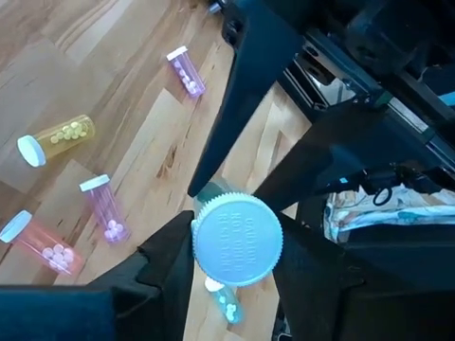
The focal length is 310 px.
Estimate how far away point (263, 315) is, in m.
0.43
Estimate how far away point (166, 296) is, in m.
0.06
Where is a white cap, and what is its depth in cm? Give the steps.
Position in the image: (30, 150)
Edges: (22, 137), (41, 165)
Size in the image = √((41 − 22)² + (165 − 137)²) = 34 px
Real size ≈ 2.7 cm
Depth = focal length × real size / size in the image = 310 × 2.7 / 34 = 24.6 cm
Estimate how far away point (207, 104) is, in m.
0.43
